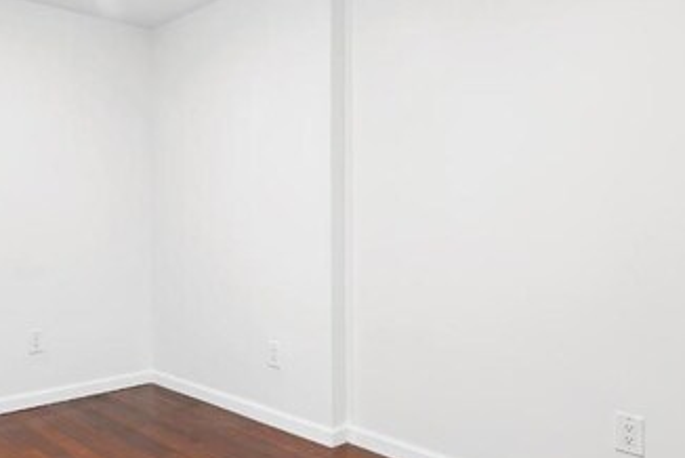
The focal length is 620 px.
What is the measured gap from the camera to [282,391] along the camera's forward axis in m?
3.31

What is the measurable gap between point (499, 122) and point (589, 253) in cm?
61

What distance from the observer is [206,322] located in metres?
3.73

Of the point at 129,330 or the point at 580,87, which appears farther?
the point at 129,330

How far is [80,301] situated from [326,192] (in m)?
1.79

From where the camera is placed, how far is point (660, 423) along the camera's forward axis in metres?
2.33

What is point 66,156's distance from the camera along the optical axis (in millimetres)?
3611

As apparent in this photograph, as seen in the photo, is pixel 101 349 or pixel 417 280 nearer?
pixel 417 280

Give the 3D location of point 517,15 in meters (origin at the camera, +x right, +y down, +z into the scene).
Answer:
(0.66, -0.84, 2.62)

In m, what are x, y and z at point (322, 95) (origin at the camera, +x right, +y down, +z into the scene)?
(-0.12, -0.66, 3.11)

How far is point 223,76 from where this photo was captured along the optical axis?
11.8 feet

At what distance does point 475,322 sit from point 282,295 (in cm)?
103

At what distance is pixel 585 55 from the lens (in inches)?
97.0

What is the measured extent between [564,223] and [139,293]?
2698 millimetres

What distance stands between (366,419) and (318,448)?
10.8 inches

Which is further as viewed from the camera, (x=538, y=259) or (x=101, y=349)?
(x=101, y=349)

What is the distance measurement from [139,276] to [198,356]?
0.72 meters

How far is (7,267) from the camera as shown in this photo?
332 centimetres

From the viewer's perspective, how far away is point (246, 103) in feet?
11.4

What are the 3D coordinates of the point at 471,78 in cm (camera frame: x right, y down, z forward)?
(51, -63, 274)

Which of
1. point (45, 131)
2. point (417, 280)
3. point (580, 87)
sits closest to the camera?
point (580, 87)

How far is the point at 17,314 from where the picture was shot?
337cm

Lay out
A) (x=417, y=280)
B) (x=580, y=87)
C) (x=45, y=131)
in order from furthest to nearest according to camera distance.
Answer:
(x=45, y=131)
(x=417, y=280)
(x=580, y=87)
